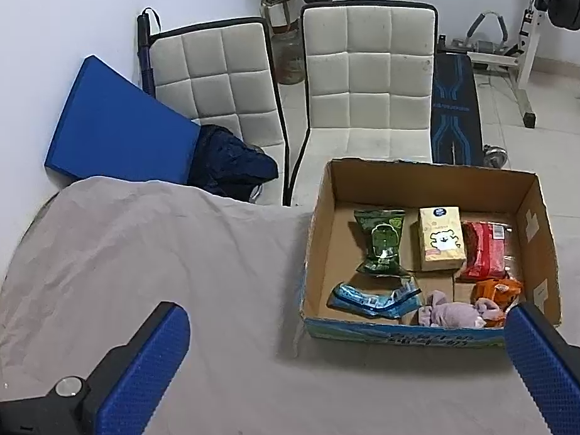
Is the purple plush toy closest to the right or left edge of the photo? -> right
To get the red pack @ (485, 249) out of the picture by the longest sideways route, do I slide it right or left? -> left
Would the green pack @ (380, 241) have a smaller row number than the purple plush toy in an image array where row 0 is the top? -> yes
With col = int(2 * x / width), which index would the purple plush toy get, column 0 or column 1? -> column 1
